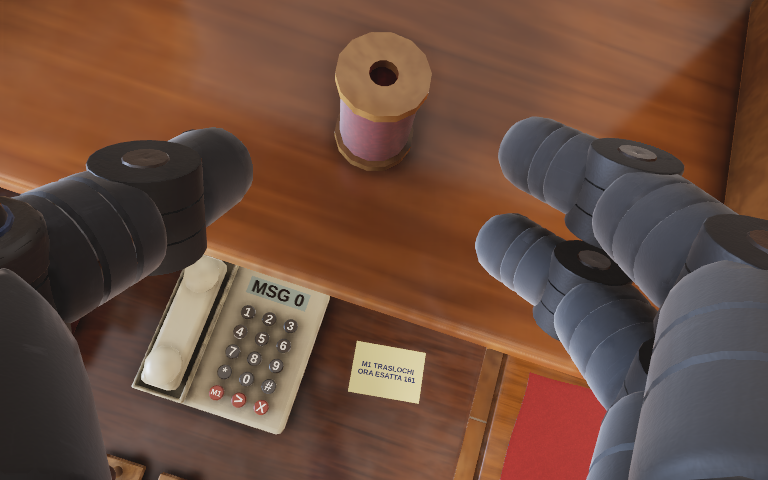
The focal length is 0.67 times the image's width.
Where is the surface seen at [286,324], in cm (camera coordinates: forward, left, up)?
(69.7, 13.0, -11.2)

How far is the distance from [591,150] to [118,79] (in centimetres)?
18.4

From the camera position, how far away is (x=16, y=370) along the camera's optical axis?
6.4cm

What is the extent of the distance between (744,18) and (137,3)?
27.8 cm

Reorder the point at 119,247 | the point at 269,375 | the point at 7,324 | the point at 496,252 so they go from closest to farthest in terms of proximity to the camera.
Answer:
the point at 7,324, the point at 119,247, the point at 496,252, the point at 269,375

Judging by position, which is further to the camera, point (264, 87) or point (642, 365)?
point (264, 87)

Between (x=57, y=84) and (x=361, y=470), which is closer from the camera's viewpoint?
(x=57, y=84)

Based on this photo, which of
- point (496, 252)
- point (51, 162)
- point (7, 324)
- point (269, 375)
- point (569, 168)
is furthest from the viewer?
point (269, 375)

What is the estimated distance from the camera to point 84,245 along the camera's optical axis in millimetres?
97

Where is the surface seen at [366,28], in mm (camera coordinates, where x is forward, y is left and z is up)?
(229, 8, 92)

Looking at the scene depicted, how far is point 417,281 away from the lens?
0.201m

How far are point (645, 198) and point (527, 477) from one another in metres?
0.708

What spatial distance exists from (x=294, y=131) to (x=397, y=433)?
1.948 feet

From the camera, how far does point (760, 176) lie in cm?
20.4

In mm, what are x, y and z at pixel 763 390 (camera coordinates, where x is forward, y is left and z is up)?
(56, -41, -16)

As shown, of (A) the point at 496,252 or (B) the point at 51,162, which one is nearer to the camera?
(A) the point at 496,252

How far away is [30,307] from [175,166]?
5.0 centimetres

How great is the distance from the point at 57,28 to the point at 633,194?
0.227 metres

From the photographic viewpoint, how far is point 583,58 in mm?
235

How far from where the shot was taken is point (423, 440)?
2.354 feet

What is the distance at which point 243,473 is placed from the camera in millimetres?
686

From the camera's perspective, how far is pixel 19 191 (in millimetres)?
210

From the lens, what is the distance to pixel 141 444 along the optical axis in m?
0.684
